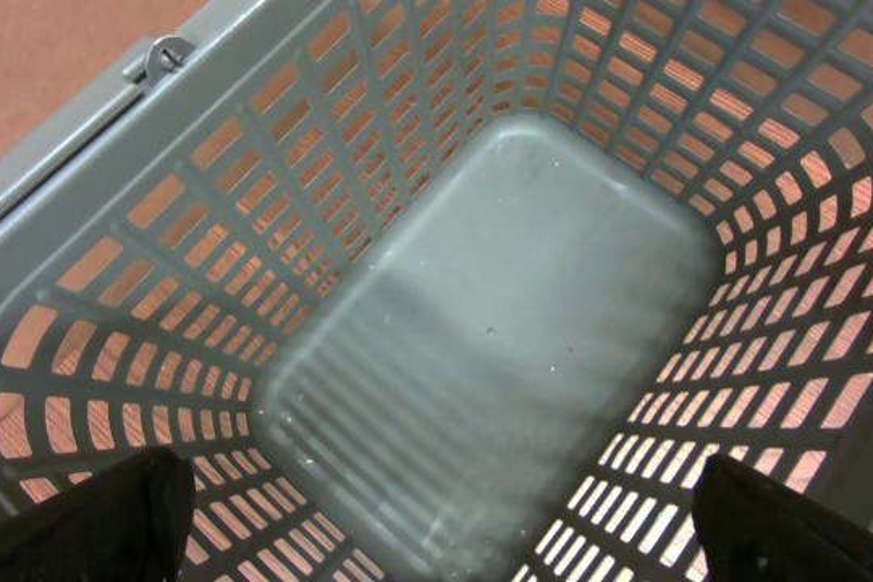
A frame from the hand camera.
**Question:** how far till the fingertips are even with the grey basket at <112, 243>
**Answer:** About 10.3 cm, forward only.

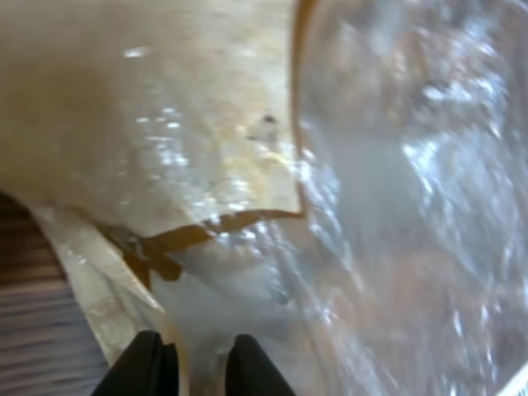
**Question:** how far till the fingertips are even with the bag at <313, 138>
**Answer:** About 3.8 cm, forward only.

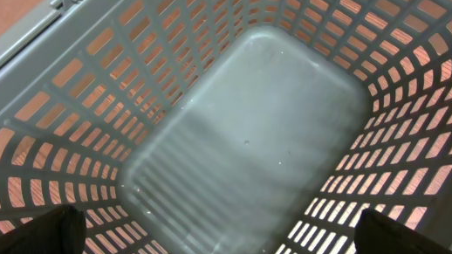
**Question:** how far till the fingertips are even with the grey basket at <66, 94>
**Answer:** About 12.5 cm, forward only.

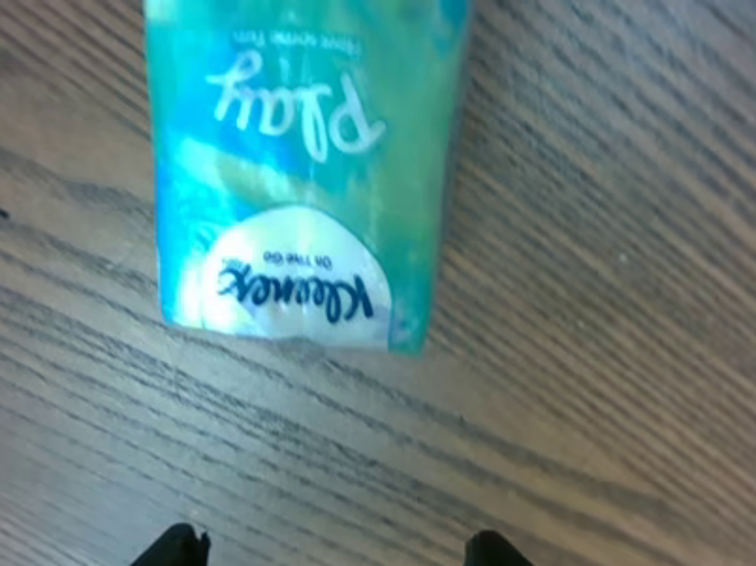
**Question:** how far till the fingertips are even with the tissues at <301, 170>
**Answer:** About 2.9 cm, forward only.

